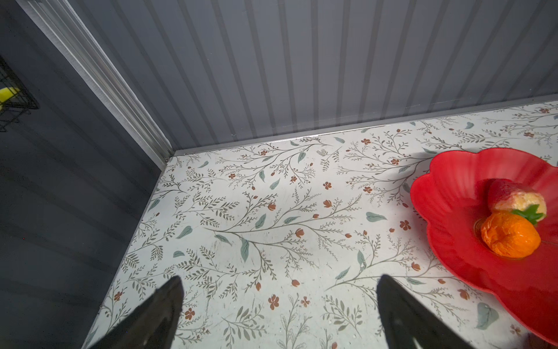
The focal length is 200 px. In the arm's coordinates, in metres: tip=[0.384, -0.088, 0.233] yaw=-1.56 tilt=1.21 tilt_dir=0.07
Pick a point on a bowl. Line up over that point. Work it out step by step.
Bowl: at (447, 193)
Spot straight below the gripper: (306, 337)
Gap right in the picture ≈ 0.252 m
Gap up in the picture ≈ 0.168 m
Picture right, in the arm's axes = (cos(yaw), sin(yaw)) = (cos(-1.56), sin(-1.56)) = (0.011, -1.000)
Picture up, in the arm's axes = (-sin(yaw), cos(yaw)) = (1.000, 0.011)
Move = gap right * picture right + gap up * picture up = 0.252 * (0.011, -1.000) + 0.168 * (1.000, 0.011) = (0.171, -0.250) m
New position = tip + move = (0.384, -0.088) + (0.171, -0.250) = (0.555, -0.338) m
Distance to move = sqrt(0.171^2 + (-0.250)^2) = 0.303 m
Lined up already (within 0.02 m)? 0.303 >= 0.02, so no
